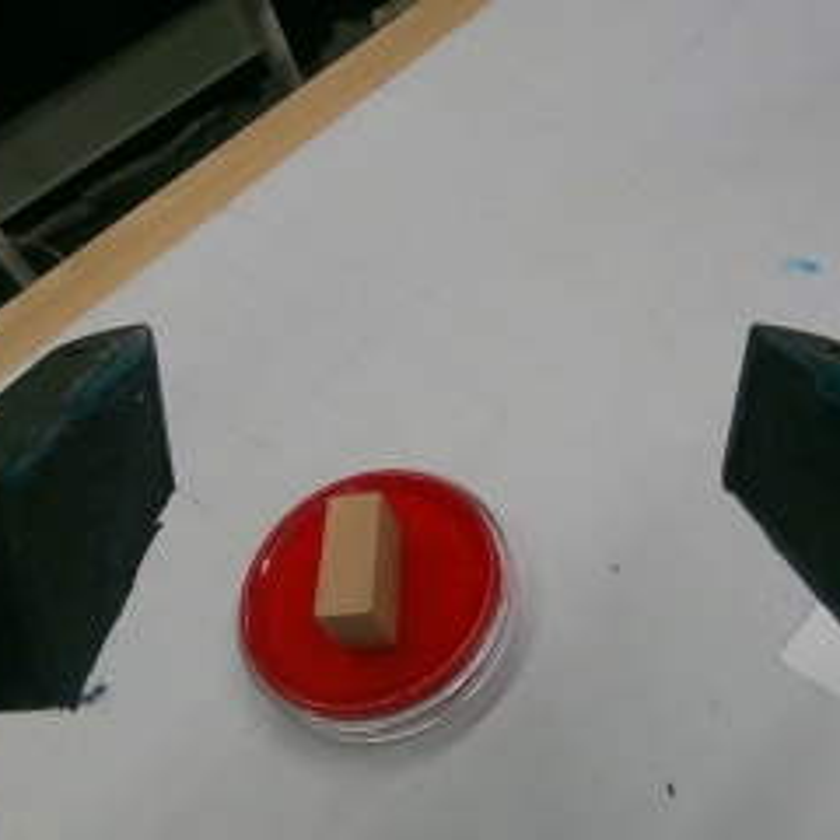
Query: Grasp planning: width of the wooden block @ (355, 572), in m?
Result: About 0.020 m.
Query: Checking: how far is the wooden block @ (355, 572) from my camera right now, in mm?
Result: About 190 mm.
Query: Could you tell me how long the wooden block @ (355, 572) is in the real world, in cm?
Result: Approximately 4.0 cm.
